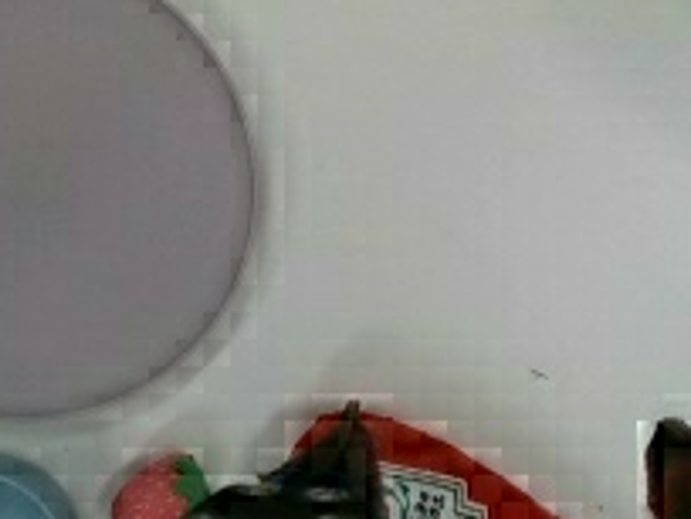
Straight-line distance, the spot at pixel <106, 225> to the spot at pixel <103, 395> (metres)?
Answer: About 0.090 metres apart.
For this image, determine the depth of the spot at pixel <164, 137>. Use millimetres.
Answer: I'd say 555 millimetres.
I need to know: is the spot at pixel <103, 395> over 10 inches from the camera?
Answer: Yes.
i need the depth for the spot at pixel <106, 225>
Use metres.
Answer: The depth is 0.553 metres.
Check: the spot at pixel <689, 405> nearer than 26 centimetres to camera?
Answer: No.
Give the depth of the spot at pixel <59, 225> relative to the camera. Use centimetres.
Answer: The spot at pixel <59, 225> sits about 55.1 centimetres away.
